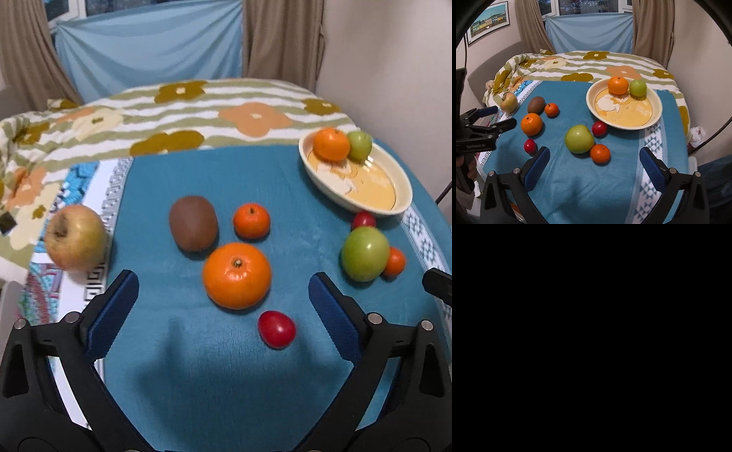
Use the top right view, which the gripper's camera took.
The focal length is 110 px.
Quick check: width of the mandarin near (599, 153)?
Maybe 1.4 inches.
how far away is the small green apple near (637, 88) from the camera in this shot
10.5 inches from the camera.
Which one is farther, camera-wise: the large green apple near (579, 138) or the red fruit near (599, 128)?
The more distant is the red fruit.
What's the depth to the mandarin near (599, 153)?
Roughly 6.9 inches from the viewpoint.
